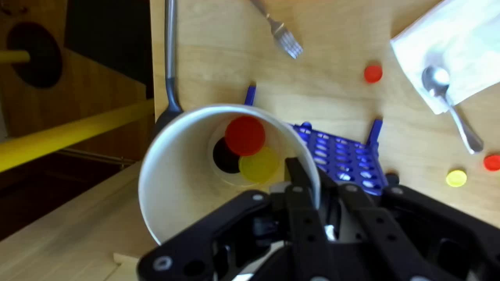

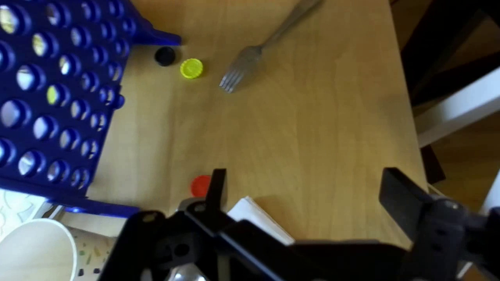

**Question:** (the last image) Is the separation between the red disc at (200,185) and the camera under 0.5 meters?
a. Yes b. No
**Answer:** a

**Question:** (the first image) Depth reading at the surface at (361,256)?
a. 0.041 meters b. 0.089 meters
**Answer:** b

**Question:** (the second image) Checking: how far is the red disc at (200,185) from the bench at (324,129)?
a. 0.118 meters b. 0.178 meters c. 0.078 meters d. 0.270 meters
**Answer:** b

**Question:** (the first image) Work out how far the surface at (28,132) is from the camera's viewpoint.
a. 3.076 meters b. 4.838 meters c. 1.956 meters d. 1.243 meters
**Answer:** c

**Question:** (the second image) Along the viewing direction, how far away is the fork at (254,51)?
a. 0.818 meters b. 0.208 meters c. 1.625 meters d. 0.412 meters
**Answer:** d

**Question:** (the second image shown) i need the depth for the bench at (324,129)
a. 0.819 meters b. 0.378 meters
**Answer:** b

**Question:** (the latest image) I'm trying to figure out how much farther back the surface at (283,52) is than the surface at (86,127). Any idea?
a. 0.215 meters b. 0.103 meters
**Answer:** b

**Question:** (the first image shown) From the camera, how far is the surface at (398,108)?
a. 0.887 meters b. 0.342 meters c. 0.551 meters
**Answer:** c

